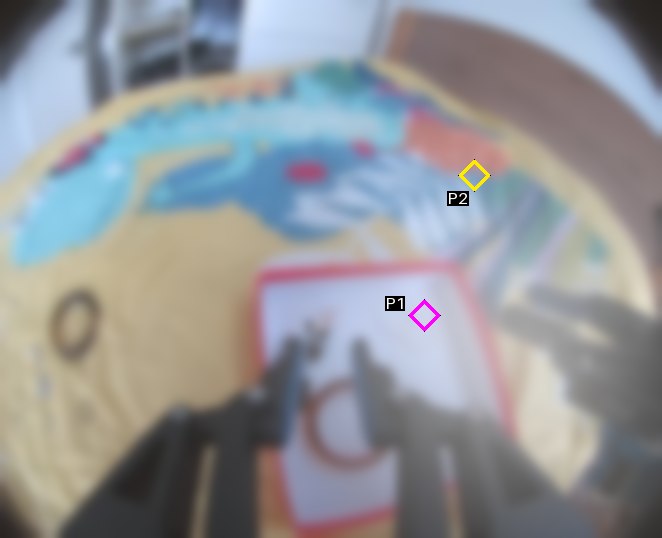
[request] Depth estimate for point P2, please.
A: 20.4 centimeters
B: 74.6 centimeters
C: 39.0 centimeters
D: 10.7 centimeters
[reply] C
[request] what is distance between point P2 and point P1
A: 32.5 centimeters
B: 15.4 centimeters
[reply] A
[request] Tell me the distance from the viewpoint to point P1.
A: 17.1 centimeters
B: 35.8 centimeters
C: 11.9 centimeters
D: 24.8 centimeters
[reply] D
